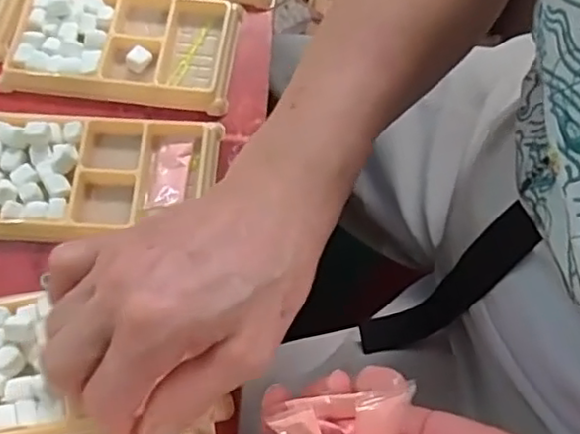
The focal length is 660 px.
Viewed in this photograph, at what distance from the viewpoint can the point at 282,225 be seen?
254 millimetres

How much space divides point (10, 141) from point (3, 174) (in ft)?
0.06

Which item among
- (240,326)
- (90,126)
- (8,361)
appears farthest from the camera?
(90,126)

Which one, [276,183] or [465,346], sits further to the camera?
[465,346]

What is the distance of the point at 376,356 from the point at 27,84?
0.30 m

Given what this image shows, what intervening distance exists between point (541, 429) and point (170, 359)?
9.71 inches

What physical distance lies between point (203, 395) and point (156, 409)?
0.02 m

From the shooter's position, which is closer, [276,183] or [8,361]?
[276,183]

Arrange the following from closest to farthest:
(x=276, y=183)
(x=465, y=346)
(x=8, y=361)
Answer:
(x=276, y=183), (x=8, y=361), (x=465, y=346)

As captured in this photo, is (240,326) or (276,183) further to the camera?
(276,183)

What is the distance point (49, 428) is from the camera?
0.996ft

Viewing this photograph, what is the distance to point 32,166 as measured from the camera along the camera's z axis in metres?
0.36

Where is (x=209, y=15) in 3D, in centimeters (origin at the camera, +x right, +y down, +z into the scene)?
(-5.1, -12.6, 41.2)

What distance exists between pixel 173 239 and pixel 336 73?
10.3 centimetres

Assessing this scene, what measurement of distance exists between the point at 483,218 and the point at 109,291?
22.6 centimetres

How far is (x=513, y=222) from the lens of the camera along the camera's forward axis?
0.37 metres

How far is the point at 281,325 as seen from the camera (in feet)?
0.82

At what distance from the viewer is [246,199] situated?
0.27 meters

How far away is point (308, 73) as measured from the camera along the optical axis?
296mm

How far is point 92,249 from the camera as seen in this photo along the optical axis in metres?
0.27

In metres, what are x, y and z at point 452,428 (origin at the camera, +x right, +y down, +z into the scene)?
(0.069, 0.091, 0.283)

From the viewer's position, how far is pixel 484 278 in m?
0.39

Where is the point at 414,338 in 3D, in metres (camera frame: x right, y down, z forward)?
(0.086, 0.085, 0.461)
